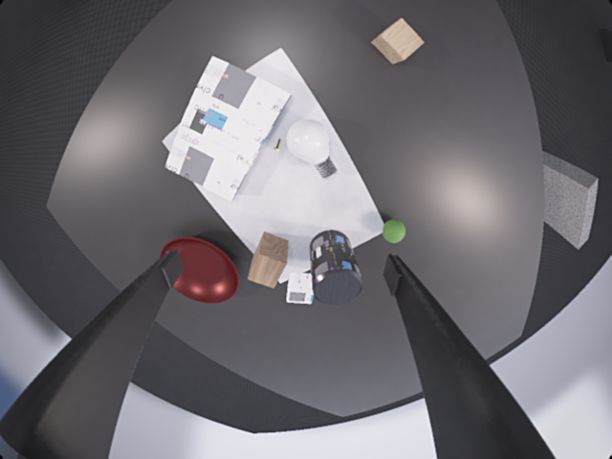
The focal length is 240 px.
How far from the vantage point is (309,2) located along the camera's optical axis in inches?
8.57

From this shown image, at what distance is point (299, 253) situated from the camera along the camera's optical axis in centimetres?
42.7

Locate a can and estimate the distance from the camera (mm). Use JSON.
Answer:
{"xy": [334, 269], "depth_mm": 310}

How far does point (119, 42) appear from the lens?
0.636 metres

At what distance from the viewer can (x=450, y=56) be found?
0.250 m

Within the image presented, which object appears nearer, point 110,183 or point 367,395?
point 110,183

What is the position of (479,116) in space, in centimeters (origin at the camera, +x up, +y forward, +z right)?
(19.5, 29.6, 29.9)

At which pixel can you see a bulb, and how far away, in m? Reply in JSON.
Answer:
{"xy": [312, 145], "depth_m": 0.277}

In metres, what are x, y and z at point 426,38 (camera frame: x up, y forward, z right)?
(0.286, 0.239, 0.181)

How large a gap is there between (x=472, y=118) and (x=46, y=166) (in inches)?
87.64

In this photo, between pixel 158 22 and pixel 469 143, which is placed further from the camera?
pixel 469 143

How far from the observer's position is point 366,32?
0.241 m

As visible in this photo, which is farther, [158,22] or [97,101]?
[97,101]

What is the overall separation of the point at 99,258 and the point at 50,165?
1446 mm

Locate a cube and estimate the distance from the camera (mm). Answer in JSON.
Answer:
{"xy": [398, 41], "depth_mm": 215}

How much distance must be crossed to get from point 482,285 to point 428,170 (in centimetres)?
40.5

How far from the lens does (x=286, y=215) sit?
38.7 cm

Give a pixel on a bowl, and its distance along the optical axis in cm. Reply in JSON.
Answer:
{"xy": [204, 271], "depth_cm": 44.0}

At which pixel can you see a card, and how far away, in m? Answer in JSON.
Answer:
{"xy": [299, 288], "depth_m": 0.470}

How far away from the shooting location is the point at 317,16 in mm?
230

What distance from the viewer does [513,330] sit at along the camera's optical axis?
69.6cm

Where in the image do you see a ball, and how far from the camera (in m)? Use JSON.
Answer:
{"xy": [393, 230], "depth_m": 0.366}

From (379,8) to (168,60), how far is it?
317 mm
